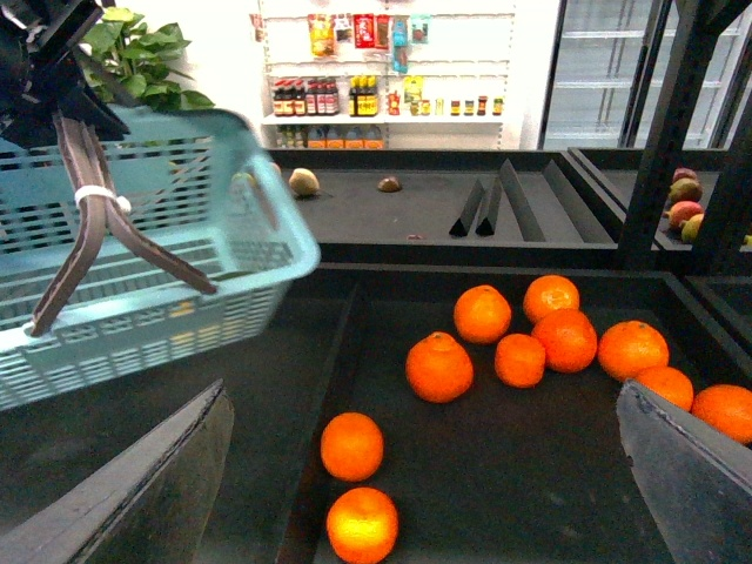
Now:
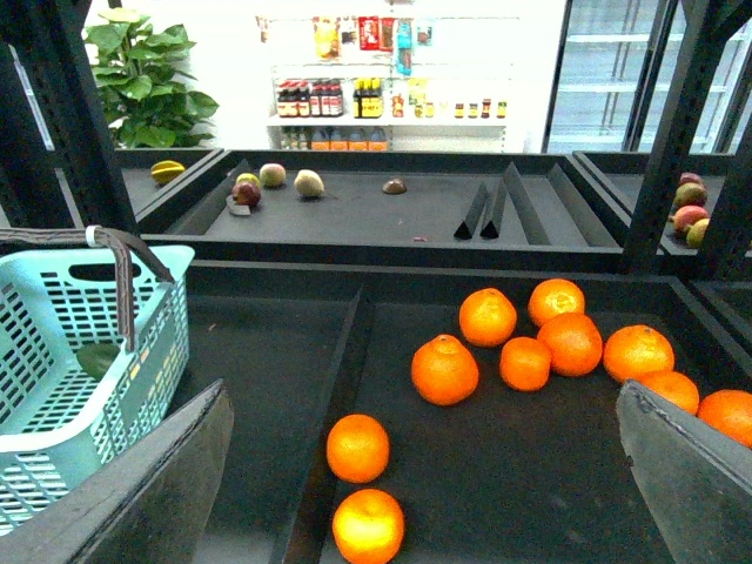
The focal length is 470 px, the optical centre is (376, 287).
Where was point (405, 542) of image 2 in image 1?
[399, 540]
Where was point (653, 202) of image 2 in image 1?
[647, 198]
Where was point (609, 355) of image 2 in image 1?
[604, 351]
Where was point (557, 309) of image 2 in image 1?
[552, 306]
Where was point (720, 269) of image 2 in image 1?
[715, 264]
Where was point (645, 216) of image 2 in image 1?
[639, 213]
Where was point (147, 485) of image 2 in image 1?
on the gripper
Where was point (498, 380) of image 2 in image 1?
[494, 376]
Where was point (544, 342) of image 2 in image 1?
[539, 339]
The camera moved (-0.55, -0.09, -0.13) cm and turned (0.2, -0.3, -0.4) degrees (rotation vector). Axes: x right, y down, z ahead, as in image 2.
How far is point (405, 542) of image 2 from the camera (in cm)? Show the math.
In image 1: (399, 540)
Lens distortion: small
Without the rotation = (399, 540) rotated by (-0.2, 0.3, 0.4) degrees = (400, 542)
Parallax in x = 400 - 405 = -5 px, too small to triangulate
Depth by eye ≈ 50.9 cm
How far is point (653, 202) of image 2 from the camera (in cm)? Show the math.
In image 1: (647, 198)
Lens distortion: small
Without the rotation = (647, 198) rotated by (-0.2, 0.3, 0.4) degrees = (651, 201)
Parallax in x = 651 - 653 = -2 px, too small to triangulate
Depth by eye ≈ 81.0 cm
